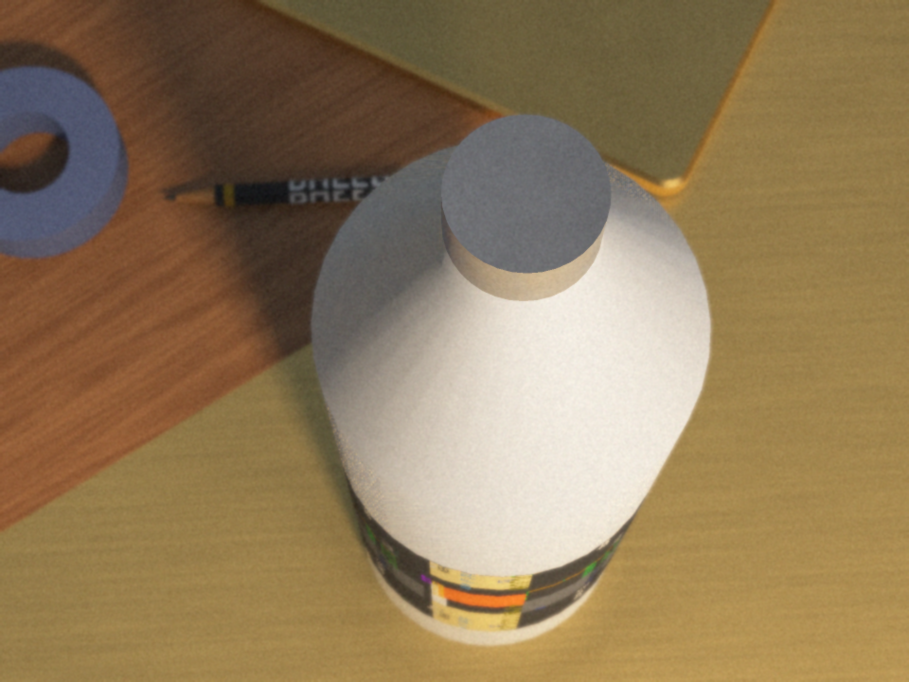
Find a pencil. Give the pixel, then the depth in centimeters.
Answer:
[281,191], 62.7 centimeters

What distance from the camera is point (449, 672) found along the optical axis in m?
0.59

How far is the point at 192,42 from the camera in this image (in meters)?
0.65

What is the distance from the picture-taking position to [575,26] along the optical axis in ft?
2.11

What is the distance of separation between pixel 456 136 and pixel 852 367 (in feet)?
0.55

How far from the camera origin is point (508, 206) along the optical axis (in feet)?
0.99

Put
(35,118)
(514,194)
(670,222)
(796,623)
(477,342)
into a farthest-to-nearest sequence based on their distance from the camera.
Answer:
(35,118), (796,623), (670,222), (477,342), (514,194)

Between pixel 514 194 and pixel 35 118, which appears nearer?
pixel 514 194

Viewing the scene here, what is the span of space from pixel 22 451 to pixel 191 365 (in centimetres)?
6.6

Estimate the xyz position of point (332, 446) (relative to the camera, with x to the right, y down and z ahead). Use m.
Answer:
(-0.043, 0.037, 0.609)

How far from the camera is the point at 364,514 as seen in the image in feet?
1.52

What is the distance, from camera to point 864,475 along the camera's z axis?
23.87 inches

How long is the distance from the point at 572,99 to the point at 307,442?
159 millimetres

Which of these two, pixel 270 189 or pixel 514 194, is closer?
pixel 514 194

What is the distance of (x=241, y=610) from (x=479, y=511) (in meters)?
0.25

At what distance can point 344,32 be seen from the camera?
25.24 inches

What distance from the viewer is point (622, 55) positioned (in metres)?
0.64

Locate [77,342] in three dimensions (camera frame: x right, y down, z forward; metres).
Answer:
(-0.136, 0.001, 0.619)
